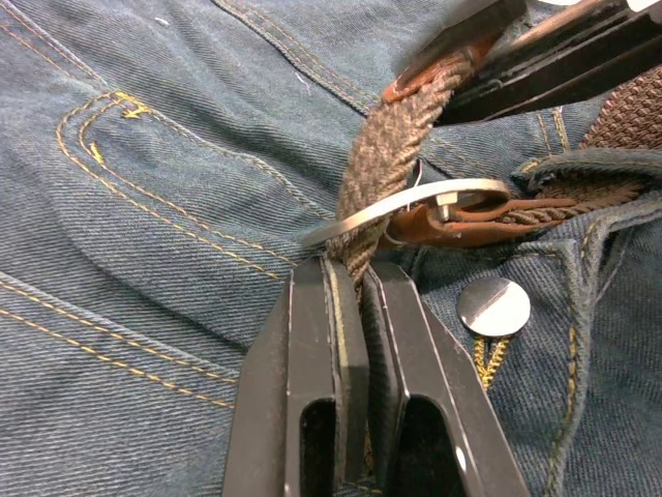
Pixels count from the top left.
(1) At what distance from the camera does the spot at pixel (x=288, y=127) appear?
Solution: Looks like 15.5 cm.
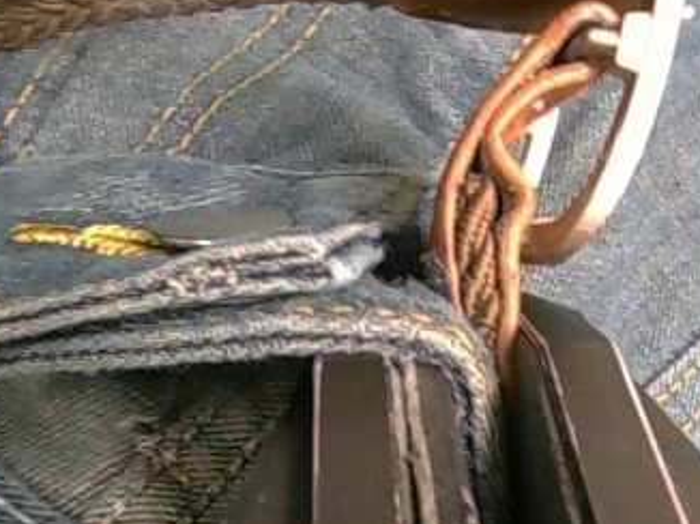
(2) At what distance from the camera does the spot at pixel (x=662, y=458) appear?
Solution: Looks like 6.4 cm.
